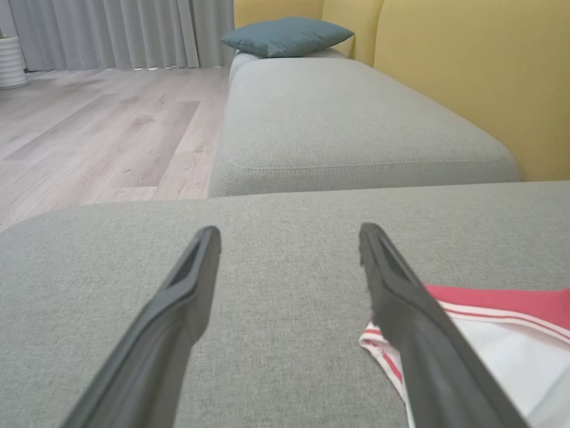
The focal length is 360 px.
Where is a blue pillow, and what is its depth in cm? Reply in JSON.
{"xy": [284, 36], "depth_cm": 156.4}
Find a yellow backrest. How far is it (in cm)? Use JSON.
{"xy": [547, 59], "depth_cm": 61.5}
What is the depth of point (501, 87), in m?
0.73
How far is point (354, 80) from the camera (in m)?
1.06
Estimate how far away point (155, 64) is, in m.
3.45
